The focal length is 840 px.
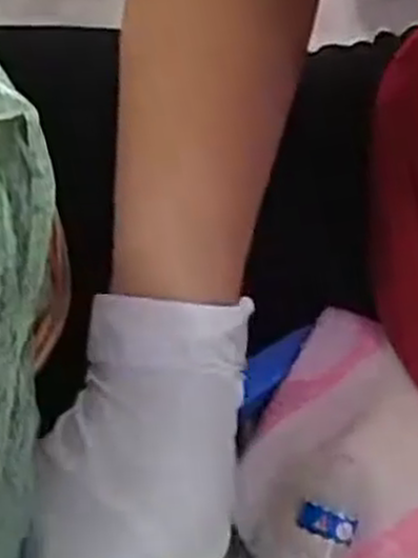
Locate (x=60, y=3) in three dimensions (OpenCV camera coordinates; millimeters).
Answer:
(-178, -328, 1083)

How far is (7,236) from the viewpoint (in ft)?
0.826

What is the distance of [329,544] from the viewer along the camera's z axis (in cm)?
37.7

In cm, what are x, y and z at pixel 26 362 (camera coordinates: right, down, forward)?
(-5.2, 2.4, 24.1)

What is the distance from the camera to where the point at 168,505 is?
0.987ft

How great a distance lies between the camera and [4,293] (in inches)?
9.93

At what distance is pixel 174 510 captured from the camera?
0.991 ft

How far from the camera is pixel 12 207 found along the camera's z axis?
252 mm

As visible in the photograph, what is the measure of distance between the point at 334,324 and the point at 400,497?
9.8 cm

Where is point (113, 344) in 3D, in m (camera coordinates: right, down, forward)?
(-0.036, 0.025, 0.320)

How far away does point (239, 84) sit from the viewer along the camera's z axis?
1.169 feet

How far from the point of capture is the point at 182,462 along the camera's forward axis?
0.303 m

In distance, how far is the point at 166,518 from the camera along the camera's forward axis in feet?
0.989
